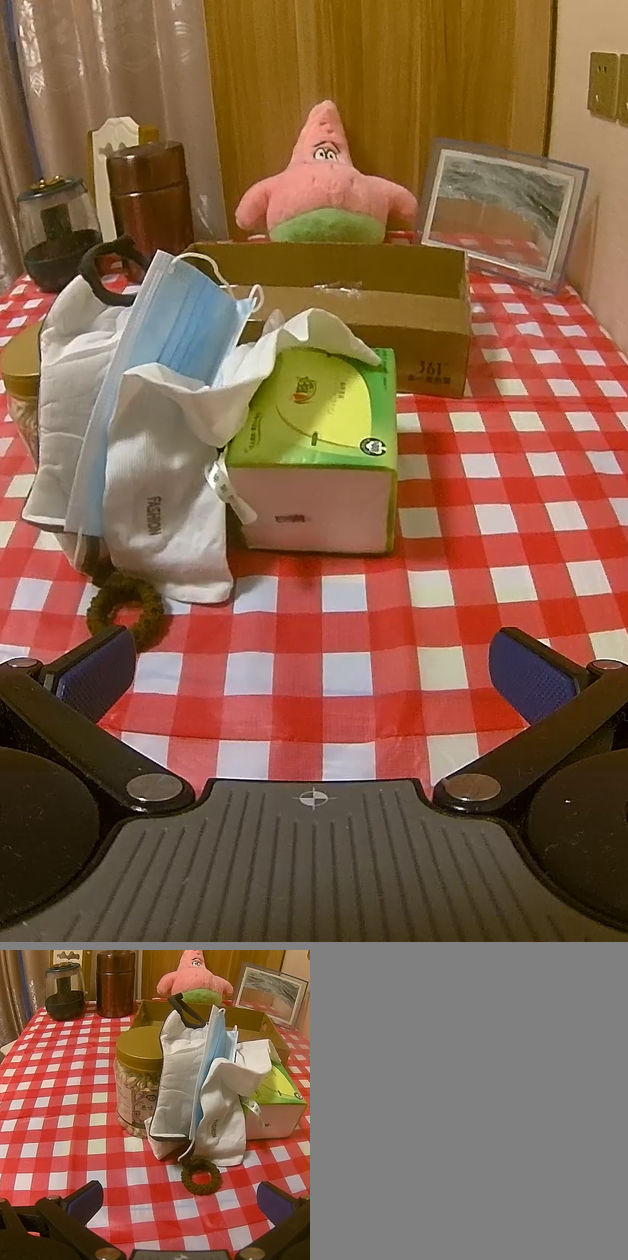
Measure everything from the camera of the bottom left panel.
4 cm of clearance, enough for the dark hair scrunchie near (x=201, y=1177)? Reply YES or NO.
NO.
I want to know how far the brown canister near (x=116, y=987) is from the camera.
From where the picture was taken, the brown canister near (x=116, y=987) is about 58.9 cm away.
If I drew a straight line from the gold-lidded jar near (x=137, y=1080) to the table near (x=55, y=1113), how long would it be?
The distance of the gold-lidded jar near (x=137, y=1080) from the table near (x=55, y=1113) is about 18.3 cm.
